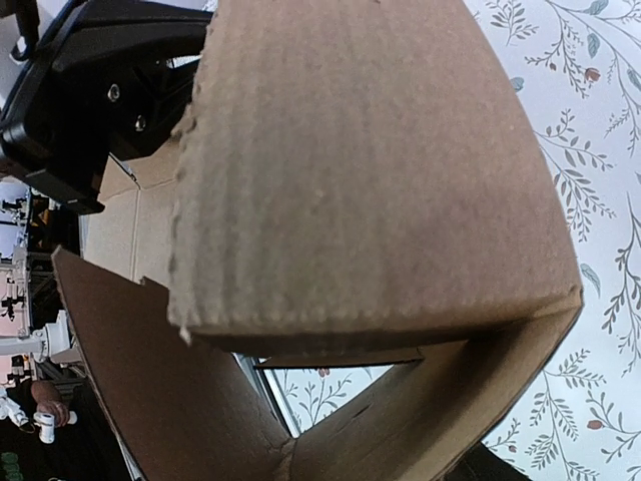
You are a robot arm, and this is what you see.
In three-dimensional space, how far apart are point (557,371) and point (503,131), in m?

Point (557,371) and point (503,131) sit about 0.202 metres from each other.

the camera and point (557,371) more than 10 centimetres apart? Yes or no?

yes

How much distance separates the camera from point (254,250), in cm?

Point (254,250) sits 4.3 centimetres from the camera.

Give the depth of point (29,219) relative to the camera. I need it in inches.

In this image, the depth of point (29,219) is roughly 105.1 inches.

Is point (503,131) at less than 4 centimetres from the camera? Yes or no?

no

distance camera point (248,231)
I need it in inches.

Measured from the camera, point (248,231) is 1.7 inches away.

